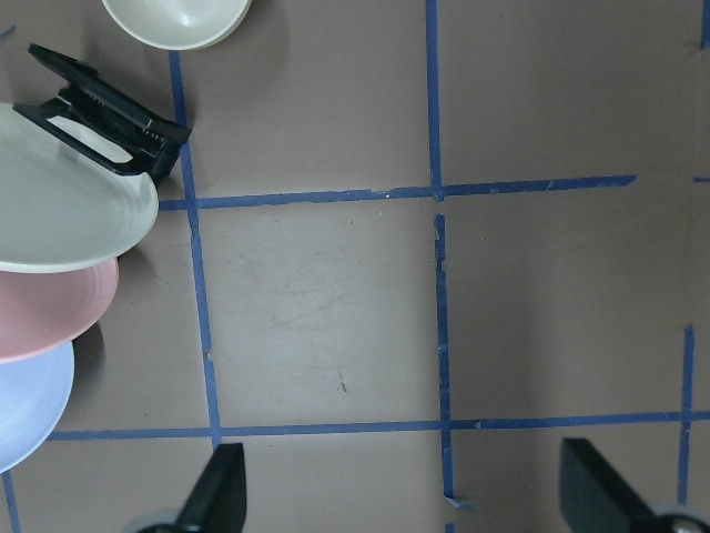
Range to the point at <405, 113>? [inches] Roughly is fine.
Close to 19in.
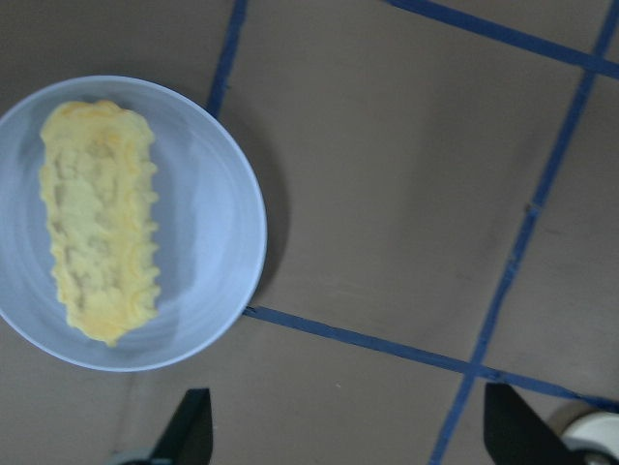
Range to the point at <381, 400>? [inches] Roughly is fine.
Close to 14in.
